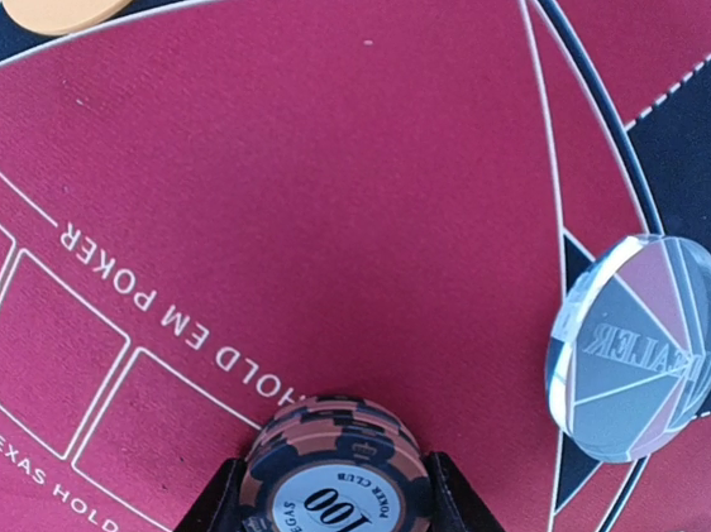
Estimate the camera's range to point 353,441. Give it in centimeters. 7.6 centimeters
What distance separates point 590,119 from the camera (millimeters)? 89 millimeters
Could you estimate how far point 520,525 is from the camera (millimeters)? 105 millimeters
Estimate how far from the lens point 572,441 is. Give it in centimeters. 10.2 centimeters
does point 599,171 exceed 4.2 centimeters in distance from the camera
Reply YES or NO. YES
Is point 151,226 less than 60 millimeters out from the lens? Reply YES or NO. NO
